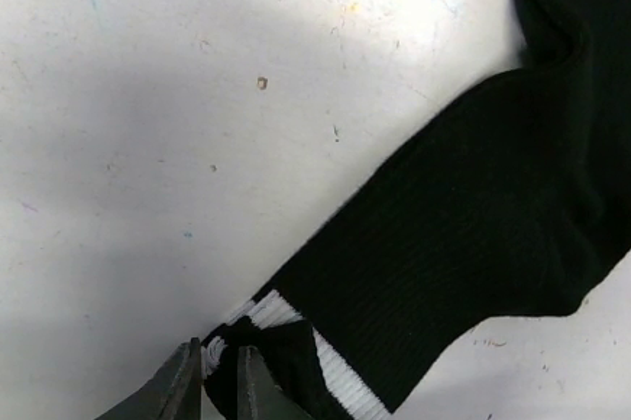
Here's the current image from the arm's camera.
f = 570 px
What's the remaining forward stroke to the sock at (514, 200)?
Roughly 0.055 m ahead of the tips.
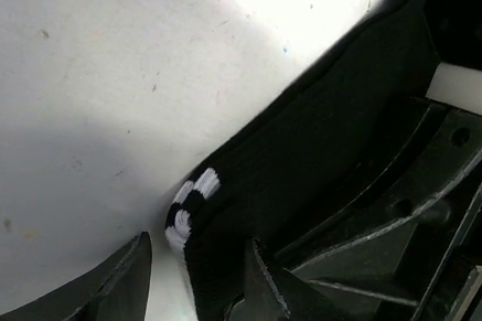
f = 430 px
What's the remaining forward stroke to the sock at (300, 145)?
Roughly 0.045 m ahead of the tips.
